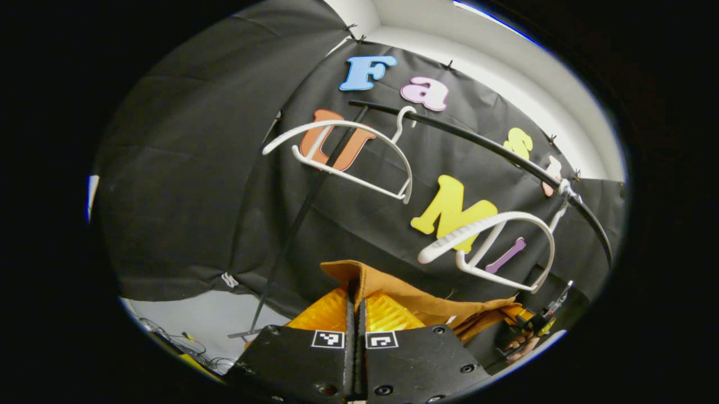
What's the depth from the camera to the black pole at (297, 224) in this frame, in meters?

0.413 m

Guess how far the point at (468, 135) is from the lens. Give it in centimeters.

21.3 cm

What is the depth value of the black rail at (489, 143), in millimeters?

193 mm

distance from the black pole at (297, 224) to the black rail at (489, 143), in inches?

16.9 in

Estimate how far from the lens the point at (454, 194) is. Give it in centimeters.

64.3 cm

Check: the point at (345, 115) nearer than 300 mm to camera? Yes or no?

no

